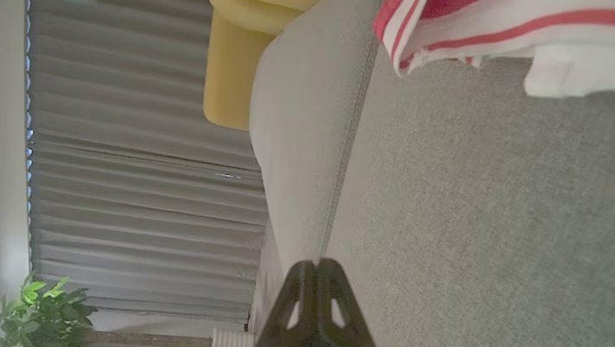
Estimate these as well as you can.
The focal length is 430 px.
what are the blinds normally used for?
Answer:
blocking light and giving privacy
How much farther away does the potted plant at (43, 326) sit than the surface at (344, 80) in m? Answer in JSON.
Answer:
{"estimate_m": 2.33}
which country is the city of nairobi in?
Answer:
nairobi is in kenya.
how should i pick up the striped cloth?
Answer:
pinch a loose fold of it and lift gently so it doesn't snag.
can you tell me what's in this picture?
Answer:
it's a tilted view of a grey fabric surface with a red and white striped cloth and a yellow object on it, with closed blinds and a leafy green plant in the background.
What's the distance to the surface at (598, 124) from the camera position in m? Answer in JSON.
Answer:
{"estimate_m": 0.14}
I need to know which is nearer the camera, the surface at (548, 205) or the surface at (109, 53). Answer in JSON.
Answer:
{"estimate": "surface at (548, 205)"}
